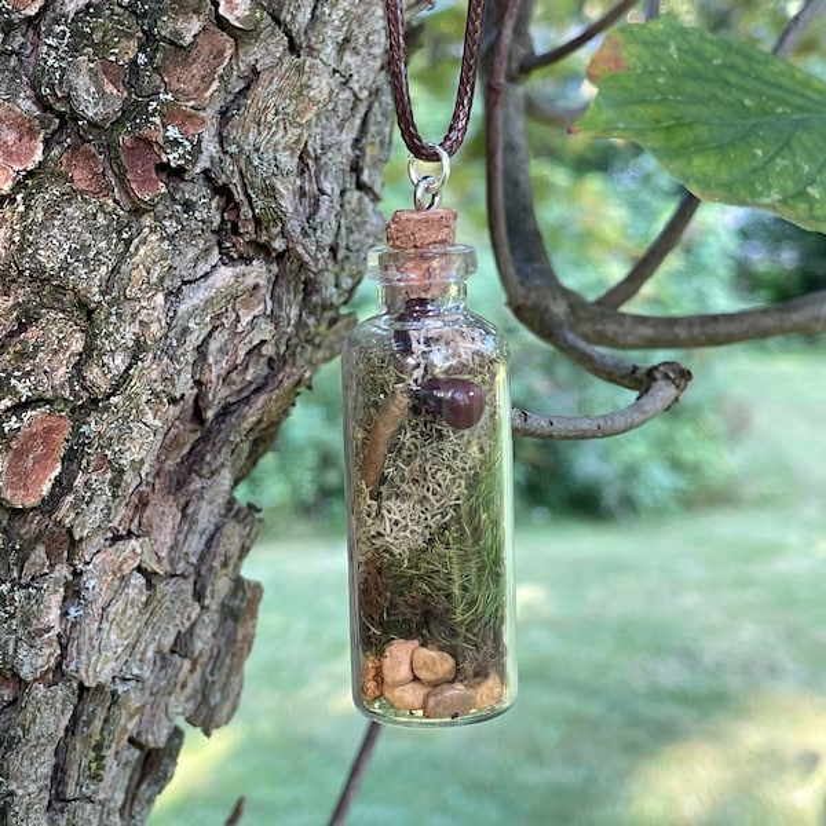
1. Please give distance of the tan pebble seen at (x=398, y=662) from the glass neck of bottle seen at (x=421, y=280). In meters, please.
0.044m
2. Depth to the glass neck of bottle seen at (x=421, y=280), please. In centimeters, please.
Approximately 17.9cm.
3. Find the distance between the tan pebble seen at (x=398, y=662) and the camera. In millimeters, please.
I'd say 179mm.
